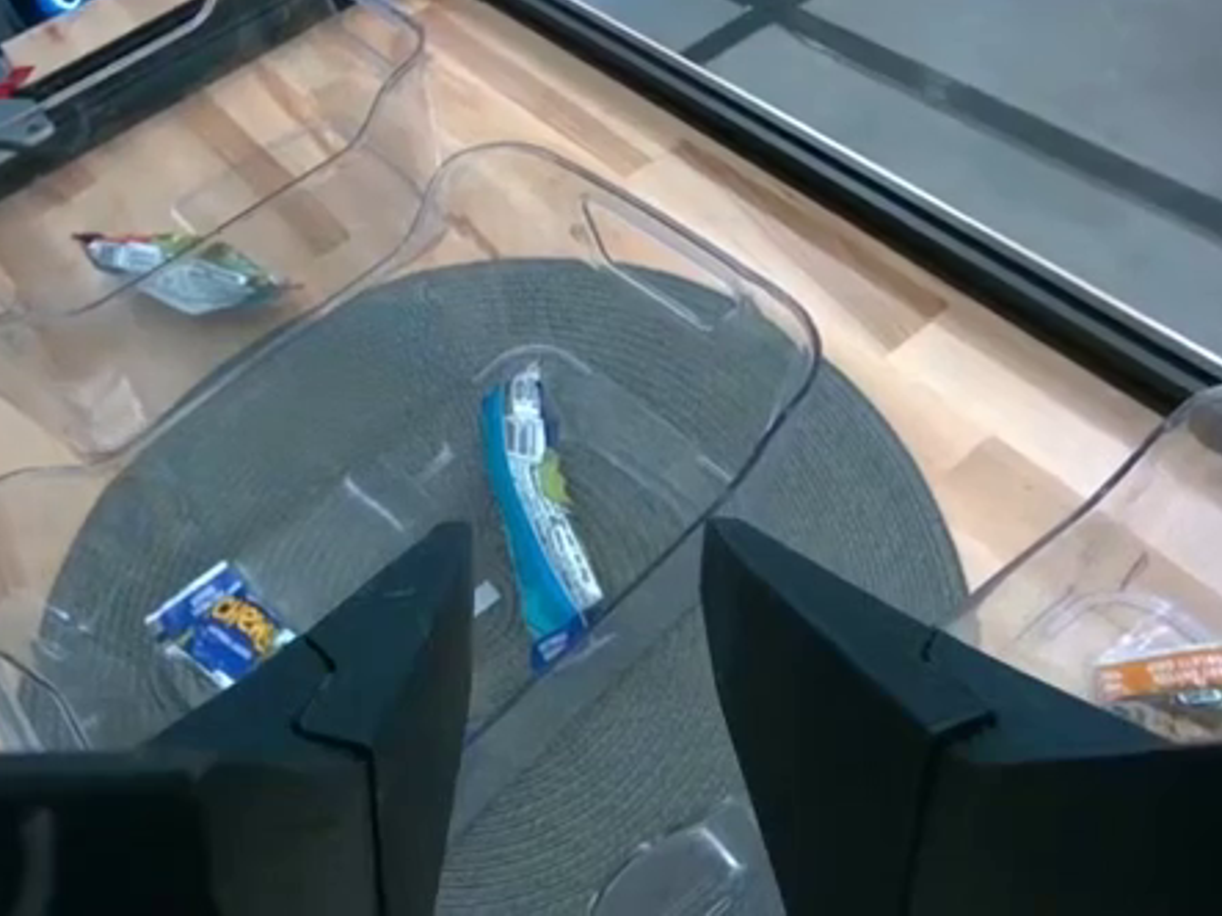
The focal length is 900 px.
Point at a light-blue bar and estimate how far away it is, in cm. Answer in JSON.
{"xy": [542, 514], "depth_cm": 34.0}
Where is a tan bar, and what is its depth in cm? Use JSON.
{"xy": [1179, 674], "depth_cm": 28.7}
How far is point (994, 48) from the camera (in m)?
1.792
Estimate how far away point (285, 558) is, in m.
0.382
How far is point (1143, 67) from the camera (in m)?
1.697
